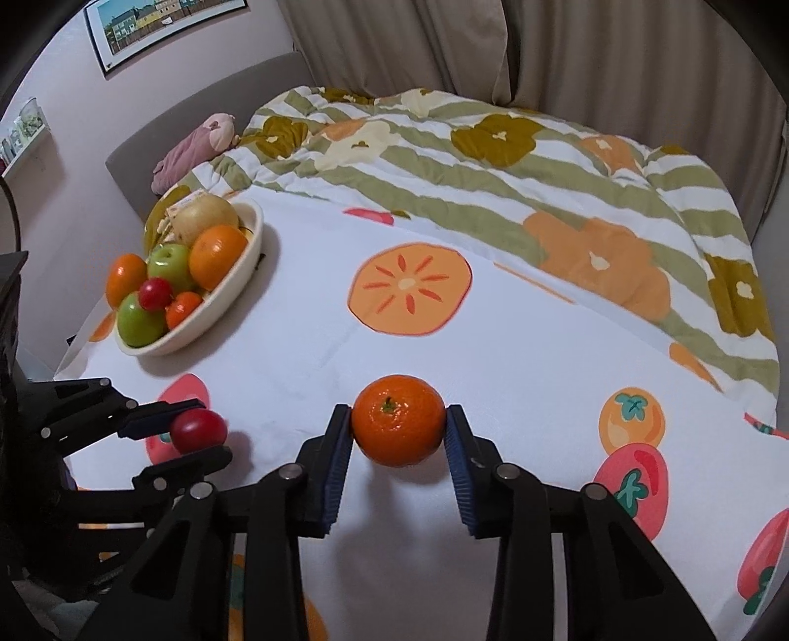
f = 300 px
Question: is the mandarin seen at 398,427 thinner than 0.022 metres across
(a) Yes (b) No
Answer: (b) No

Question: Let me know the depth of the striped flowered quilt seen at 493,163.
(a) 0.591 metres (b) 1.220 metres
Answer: (a) 0.591 metres

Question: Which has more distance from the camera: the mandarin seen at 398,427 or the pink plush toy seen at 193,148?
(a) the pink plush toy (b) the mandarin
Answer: (a) the pink plush toy

